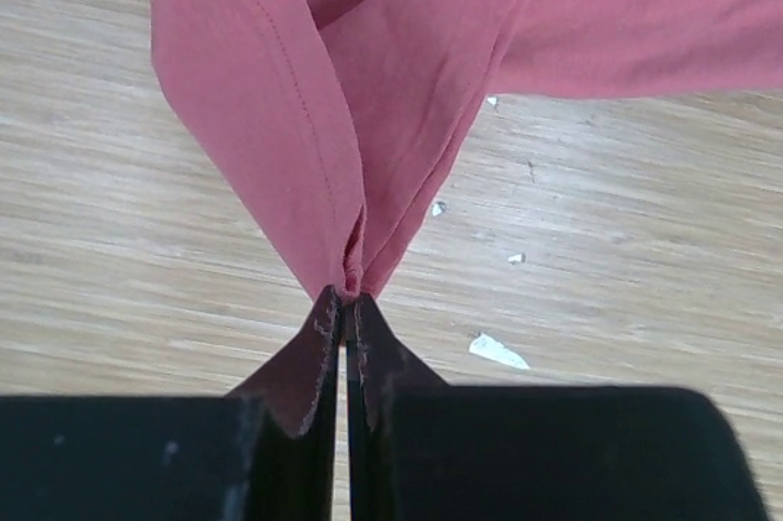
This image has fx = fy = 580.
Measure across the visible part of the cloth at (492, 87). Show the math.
Real span ~ 25.9 cm
Endpoints: (161, 87), (774, 87)
Apparent span = 774 - 161 = 613 px
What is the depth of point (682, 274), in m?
0.282
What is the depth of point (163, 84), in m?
0.232
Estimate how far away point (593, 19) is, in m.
0.227
